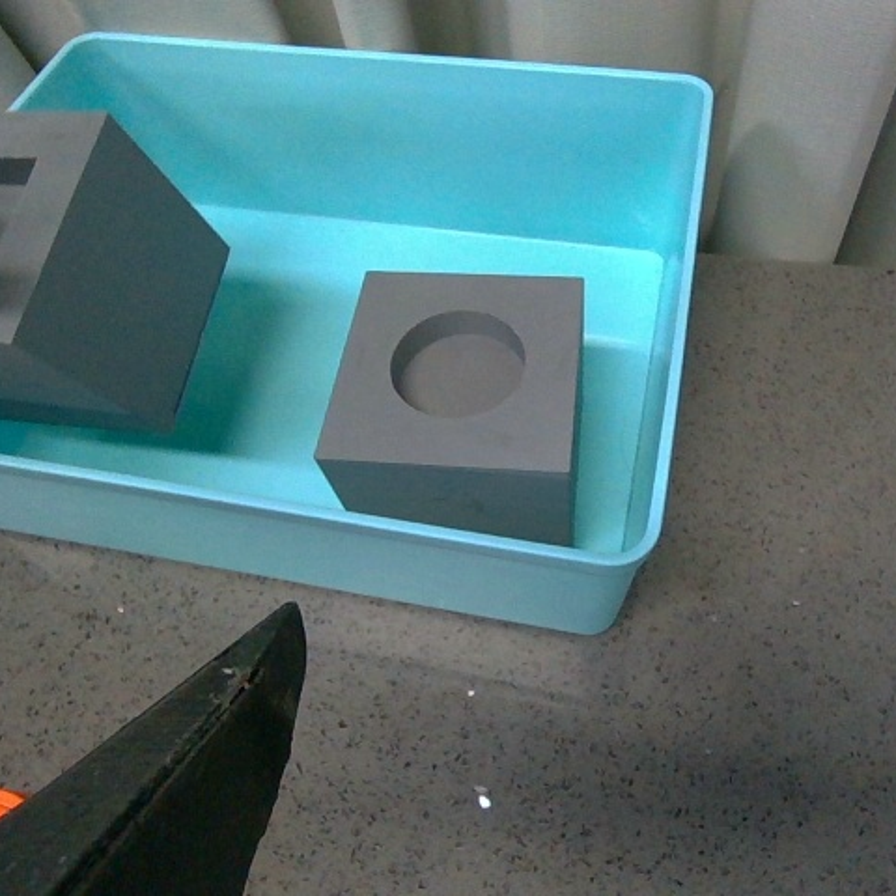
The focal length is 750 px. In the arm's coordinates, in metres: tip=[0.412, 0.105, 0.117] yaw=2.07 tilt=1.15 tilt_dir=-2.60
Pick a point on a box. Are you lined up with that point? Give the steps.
Box: at (336, 167)
Where the gripper would land if lowered vertically: (596, 848)
Offset right in the image ≈ -0.130 m
Offset up in the image ≈ 0.323 m
Image right, in the arm's axes = (cos(yaw), sin(yaw)) = (cos(2.07), sin(2.07)) = (-0.479, 0.878)
Image up, in the arm's axes = (-sin(yaw), cos(yaw)) = (-0.878, -0.479)
Move = offset right × image right + offset up × image up = -0.130 × (-0.479, 0.878) + 0.323 × (-0.878, -0.479) = (-0.221, -0.269) m
New position = tip + move = (0.412, 0.105) + (-0.221, -0.269) = (0.191, -0.164) m
Length of the move = √((-0.221)² + (-0.269)²) = 0.348 m
Lined up (within 0.02 m)? 0.348 ≥ 0.02, so no
